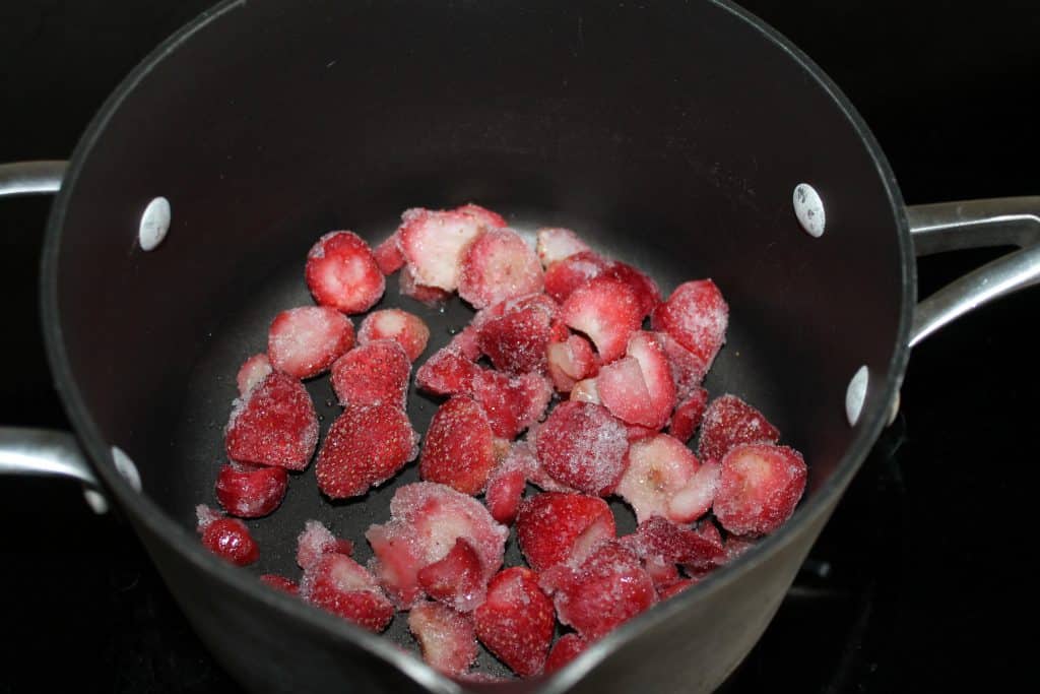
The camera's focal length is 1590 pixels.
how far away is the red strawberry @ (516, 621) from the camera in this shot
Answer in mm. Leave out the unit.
441
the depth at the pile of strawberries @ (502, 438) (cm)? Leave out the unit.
48.9
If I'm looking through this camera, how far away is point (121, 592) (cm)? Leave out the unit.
46.5
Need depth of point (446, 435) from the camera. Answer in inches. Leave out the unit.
18.7
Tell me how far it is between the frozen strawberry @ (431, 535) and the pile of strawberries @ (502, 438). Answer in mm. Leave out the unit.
46
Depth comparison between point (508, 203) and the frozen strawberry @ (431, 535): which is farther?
point (508, 203)
